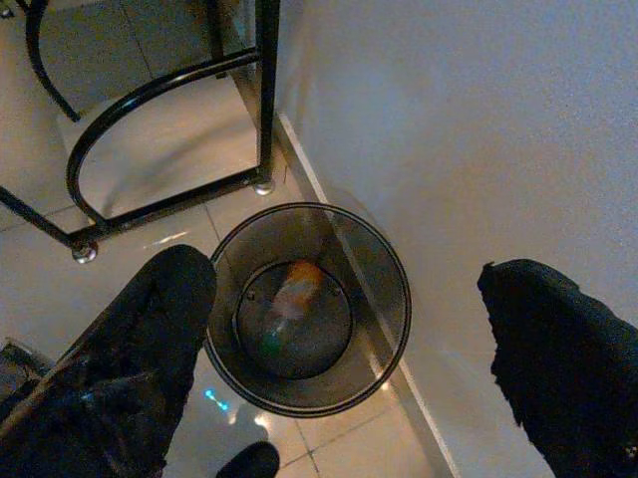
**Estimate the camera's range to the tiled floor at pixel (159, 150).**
28.1 inches.

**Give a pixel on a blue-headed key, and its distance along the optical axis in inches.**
No blue-headed key in view.

